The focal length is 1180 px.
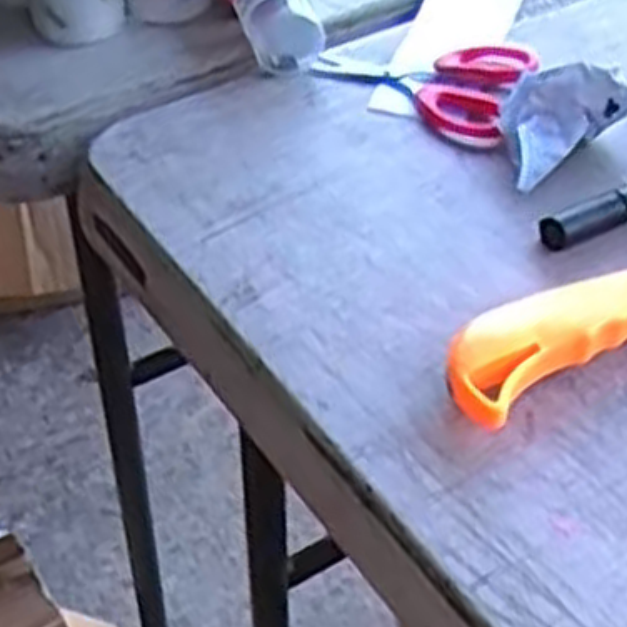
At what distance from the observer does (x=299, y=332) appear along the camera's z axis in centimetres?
48.3

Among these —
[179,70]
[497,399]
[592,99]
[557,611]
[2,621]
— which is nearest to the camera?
[557,611]

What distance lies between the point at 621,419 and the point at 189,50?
32.5 centimetres

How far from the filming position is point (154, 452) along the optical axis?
54.32 inches

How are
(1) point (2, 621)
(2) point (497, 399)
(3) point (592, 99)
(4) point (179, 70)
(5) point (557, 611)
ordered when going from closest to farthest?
(5) point (557, 611)
(2) point (497, 399)
(3) point (592, 99)
(4) point (179, 70)
(1) point (2, 621)

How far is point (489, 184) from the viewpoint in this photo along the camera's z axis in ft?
1.827

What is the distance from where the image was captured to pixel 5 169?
0.598m

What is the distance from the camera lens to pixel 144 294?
1.786 feet

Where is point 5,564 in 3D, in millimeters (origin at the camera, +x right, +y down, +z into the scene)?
(-255, 208, 971)

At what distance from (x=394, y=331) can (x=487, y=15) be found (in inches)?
10.38

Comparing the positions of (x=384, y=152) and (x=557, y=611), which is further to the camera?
(x=384, y=152)

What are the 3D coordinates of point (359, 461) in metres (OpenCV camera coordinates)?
(0.017, 0.055, 0.438)

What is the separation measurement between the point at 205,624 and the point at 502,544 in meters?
0.854

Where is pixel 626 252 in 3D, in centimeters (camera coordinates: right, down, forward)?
(13.7, -2.7, 51.9)

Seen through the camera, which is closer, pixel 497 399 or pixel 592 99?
pixel 497 399

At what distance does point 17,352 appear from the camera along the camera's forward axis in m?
1.476

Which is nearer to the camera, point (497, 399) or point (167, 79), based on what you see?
point (497, 399)

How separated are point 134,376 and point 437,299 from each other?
42.9cm

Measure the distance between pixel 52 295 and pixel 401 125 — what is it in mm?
951

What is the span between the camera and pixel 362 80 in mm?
623

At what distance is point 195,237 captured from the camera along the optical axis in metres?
0.525

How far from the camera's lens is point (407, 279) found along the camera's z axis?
1.658ft

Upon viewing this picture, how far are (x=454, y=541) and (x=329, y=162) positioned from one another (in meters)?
0.223
